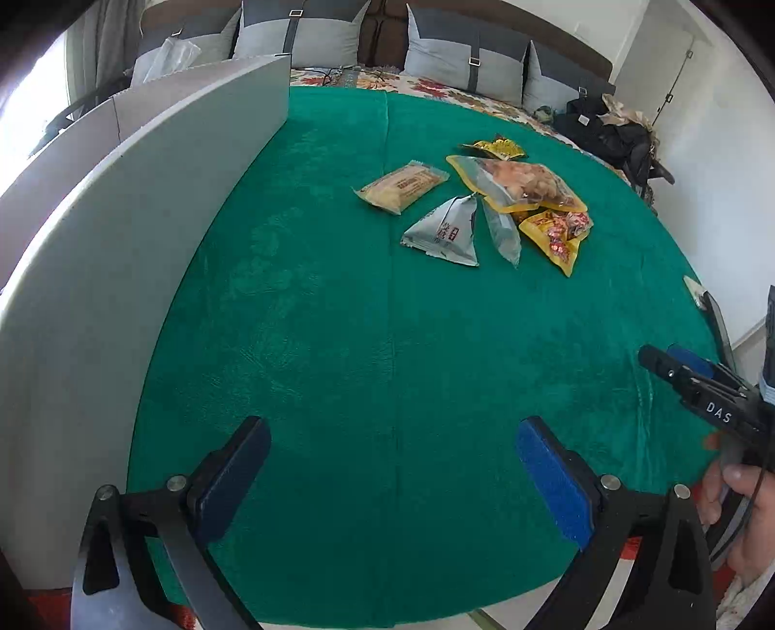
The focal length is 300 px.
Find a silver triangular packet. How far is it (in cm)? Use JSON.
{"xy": [446, 233], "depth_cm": 19.0}
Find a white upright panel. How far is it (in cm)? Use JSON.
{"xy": [146, 218], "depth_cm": 10.8}
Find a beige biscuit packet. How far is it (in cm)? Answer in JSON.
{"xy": [402, 187], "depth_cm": 22.8}
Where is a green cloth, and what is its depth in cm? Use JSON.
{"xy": [339, 339], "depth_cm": 16.3}
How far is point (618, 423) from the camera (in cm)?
16.6
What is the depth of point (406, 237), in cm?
20.3
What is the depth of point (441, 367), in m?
0.17
